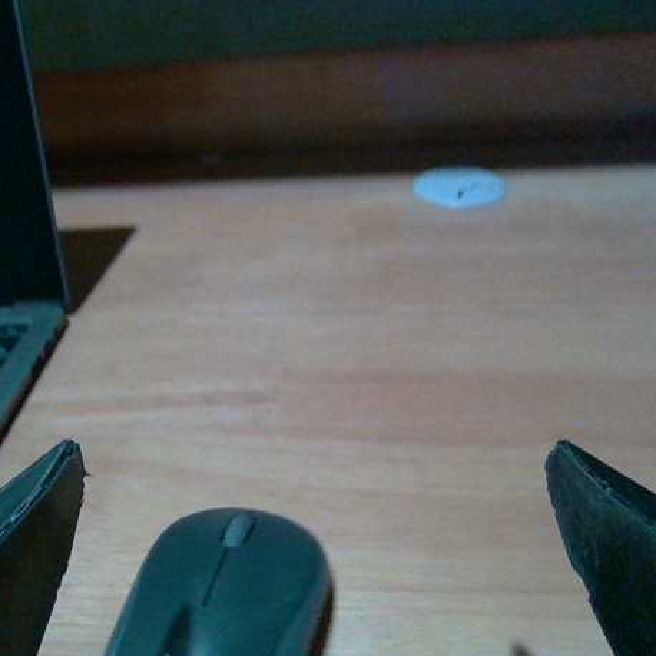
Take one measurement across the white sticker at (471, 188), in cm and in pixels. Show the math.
Physical size ≈ 6.9 cm
Edges: (413, 188), (504, 188)
Apparent size = 504 − 413 = 91 px
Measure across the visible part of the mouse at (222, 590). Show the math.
Physical size ≈ 5.8 cm
Edges: (131, 590), (331, 590)
Apparent size = 331 − 131 = 200 px
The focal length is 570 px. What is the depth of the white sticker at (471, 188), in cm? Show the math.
Depth = focal length × physical size / apparent size = 570 × 6.9 / 91 = 43.2 cm
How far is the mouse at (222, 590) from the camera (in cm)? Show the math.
Depth = focal length × physical size / apparent size = 570 × 5.8 / 200 = 16.5 cm
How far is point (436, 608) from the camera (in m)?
0.181
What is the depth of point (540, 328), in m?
0.293
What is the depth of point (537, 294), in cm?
31.8
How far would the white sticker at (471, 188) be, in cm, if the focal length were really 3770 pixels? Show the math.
Depth = focal length × physical size / apparent size = 3770 × 6.9 / 91 = 285.9 cm
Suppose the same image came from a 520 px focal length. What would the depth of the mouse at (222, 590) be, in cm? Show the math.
Depth = focal length × physical size / apparent size = 520 × 5.8 / 200 = 15.1 cm
